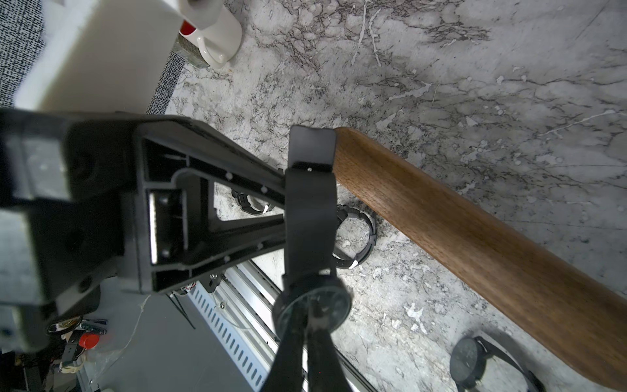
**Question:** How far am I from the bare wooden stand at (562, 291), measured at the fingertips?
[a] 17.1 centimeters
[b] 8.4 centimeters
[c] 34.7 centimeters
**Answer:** a

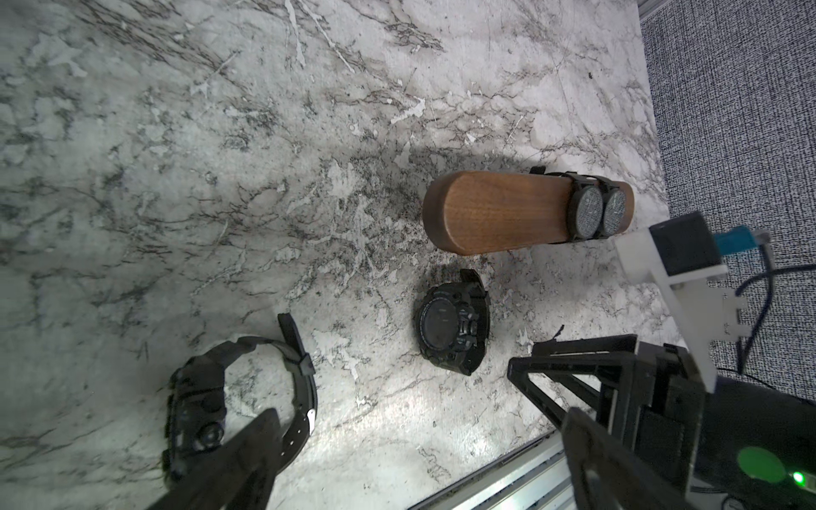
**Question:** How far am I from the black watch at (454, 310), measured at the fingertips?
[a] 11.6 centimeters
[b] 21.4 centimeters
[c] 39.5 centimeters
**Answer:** a

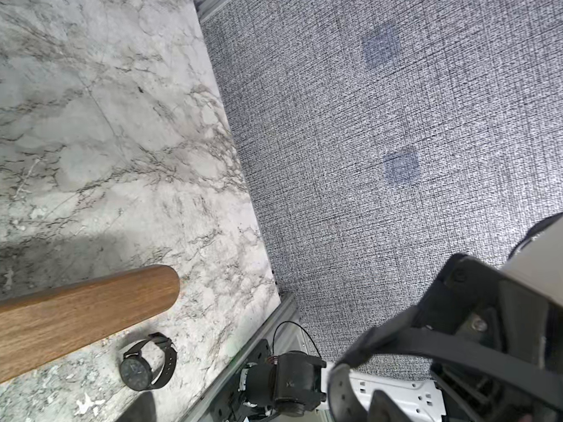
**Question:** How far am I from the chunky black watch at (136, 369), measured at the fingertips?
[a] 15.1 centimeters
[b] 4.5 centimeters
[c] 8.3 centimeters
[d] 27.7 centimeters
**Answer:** d

